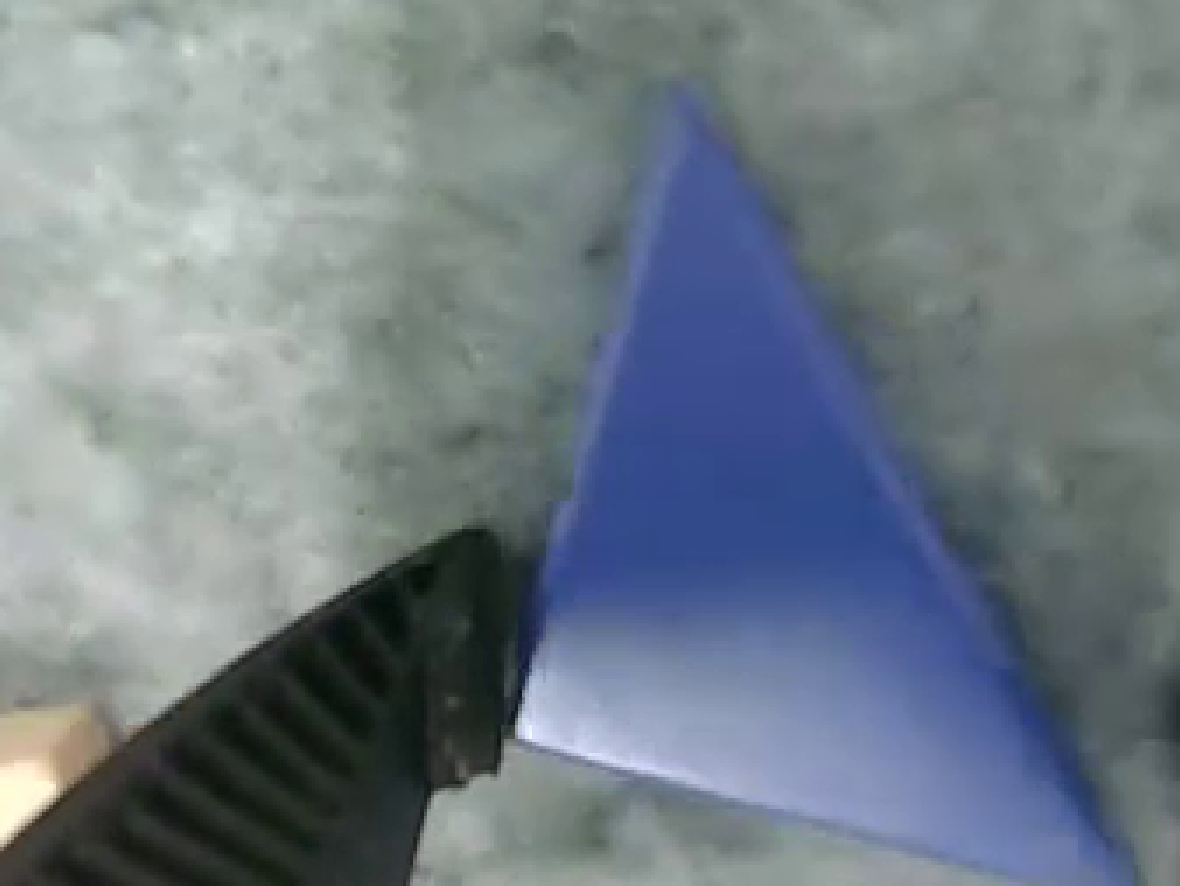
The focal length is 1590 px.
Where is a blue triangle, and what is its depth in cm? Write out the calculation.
Pixel: (758, 632)
Edges: (517, 726), (917, 493)
Apparent size = sqrt((917 - 517)**2 + (726 - 493)**2) = 463 px
Actual size ~ 3.2 cm
Depth = focal length * actual size / apparent size = 1590 * 3.2 / 463 = 11.0 cm
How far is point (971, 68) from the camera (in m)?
0.105
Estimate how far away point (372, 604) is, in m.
0.110
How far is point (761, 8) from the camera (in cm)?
10.6
